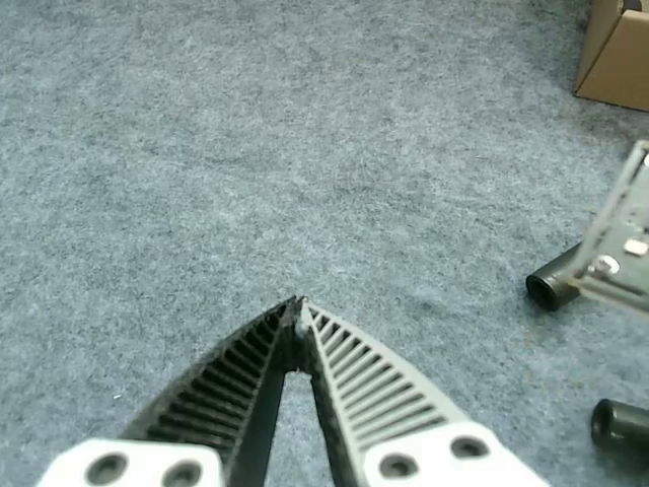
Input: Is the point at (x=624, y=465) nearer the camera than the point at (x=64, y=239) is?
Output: yes
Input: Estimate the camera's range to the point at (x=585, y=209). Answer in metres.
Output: 0.217 m
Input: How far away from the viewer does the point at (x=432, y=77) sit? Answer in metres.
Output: 0.257 m
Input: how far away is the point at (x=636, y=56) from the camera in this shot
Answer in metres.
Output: 0.211 m
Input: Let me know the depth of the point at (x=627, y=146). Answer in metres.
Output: 0.230 m
